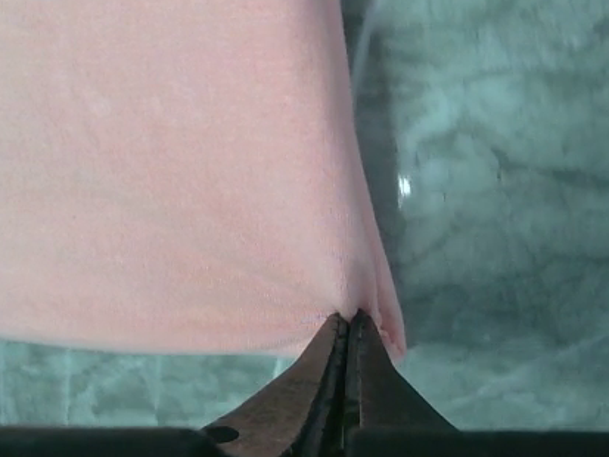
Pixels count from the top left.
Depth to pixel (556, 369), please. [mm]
139
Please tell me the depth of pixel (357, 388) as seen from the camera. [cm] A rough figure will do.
9
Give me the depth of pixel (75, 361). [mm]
207
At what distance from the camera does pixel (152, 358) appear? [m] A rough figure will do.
0.19
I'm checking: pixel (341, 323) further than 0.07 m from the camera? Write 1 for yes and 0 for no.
1
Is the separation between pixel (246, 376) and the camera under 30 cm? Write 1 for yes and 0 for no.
1
